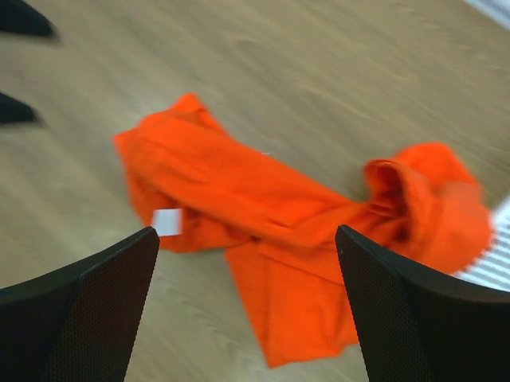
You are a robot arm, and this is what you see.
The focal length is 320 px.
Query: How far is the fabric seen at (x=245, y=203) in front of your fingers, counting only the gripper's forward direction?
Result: Something like 11.4 cm.
